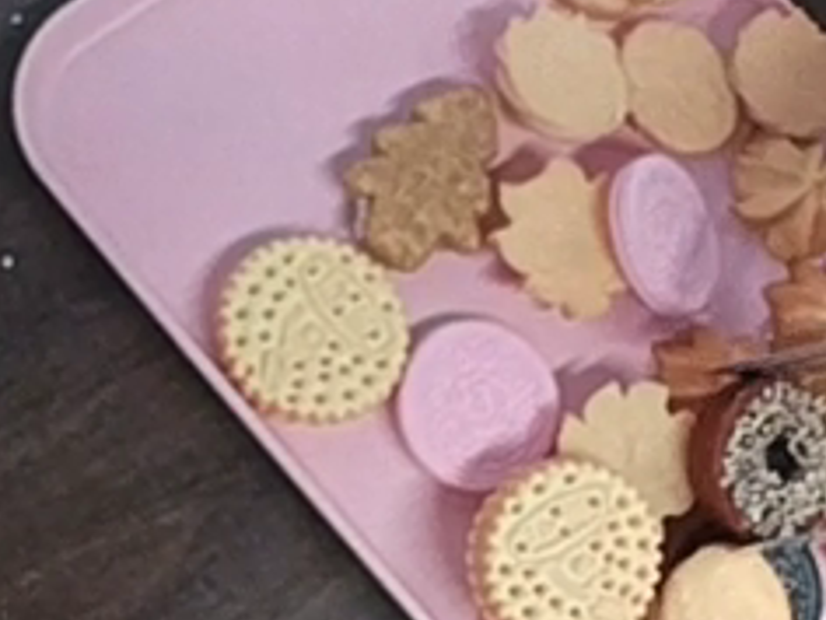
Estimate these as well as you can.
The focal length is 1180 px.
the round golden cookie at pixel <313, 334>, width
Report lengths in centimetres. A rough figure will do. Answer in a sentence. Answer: A gripper closing on the round golden cookie at pixel <313, 334> needs an opening of about 5 centimetres.
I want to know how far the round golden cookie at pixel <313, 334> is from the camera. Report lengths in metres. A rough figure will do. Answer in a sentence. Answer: Along the camera's viewing axis, the round golden cookie at pixel <313, 334> is 0.29 metres out.
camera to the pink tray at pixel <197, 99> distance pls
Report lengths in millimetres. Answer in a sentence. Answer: The pink tray at pixel <197, 99> is at a depth of 306 millimetres.
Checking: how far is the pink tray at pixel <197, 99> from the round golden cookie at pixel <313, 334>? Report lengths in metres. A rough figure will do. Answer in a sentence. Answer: The estimated distance from the round golden cookie at pixel <313, 334> to the pink tray at pixel <197, 99> is 0.07 metres.
